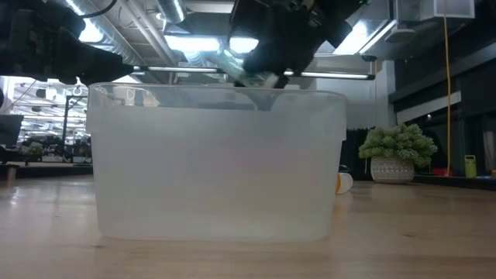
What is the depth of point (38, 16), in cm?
30.8
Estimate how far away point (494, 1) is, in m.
0.395
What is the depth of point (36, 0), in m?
0.405
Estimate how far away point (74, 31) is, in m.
0.403
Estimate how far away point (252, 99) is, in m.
0.352
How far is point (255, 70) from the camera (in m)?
0.232
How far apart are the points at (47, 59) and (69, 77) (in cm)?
4.2
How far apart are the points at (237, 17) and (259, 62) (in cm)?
10.9
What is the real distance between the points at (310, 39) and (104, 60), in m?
0.291
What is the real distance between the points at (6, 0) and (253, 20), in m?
0.369
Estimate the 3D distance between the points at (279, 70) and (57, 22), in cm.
33.3
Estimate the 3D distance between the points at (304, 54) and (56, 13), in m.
0.367
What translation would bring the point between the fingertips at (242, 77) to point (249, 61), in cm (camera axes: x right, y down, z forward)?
0.6, -1.2, -0.9
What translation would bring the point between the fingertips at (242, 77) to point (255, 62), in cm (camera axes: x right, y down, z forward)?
1.2, -1.1, -0.8
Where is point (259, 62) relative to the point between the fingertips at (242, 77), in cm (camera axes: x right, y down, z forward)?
1.5, -1.2, -0.8
